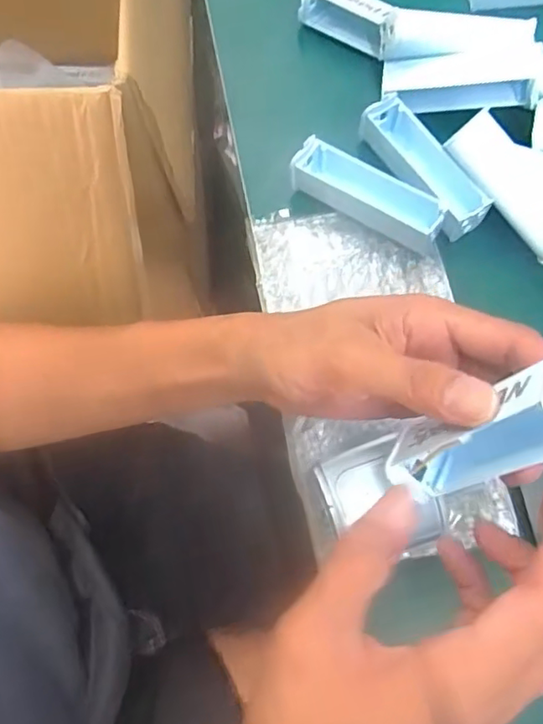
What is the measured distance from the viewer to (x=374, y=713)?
20.3cm

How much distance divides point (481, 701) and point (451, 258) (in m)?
0.278

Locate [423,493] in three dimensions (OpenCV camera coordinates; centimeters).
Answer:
(7.2, 6.2, 28.4)

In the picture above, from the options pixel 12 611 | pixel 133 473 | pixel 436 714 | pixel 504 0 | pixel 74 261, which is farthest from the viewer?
pixel 133 473

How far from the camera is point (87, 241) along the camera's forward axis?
1.199 feet

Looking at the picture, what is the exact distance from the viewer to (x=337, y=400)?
0.281 m

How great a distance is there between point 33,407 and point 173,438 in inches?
8.54

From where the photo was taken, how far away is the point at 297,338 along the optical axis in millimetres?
278

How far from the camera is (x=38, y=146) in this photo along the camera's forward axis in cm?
31.6

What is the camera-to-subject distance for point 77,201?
0.345 meters

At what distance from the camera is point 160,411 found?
0.339 meters

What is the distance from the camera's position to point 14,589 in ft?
1.066

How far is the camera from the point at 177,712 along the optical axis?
46.1cm

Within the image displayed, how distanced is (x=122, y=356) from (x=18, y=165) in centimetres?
11.9

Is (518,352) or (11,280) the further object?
(11,280)

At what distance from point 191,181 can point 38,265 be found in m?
0.146

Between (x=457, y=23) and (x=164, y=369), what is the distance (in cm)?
29.3

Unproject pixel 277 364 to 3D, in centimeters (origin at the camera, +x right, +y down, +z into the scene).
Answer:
(0.3, 0.1, 27.7)

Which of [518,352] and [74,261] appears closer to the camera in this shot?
[518,352]

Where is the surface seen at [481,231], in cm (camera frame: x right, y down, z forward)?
(13.8, -8.6, 38.8)

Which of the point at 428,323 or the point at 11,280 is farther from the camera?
the point at 11,280

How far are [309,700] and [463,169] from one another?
30.6 centimetres

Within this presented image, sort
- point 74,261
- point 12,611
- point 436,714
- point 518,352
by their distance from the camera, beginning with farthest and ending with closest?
point 74,261, point 12,611, point 518,352, point 436,714
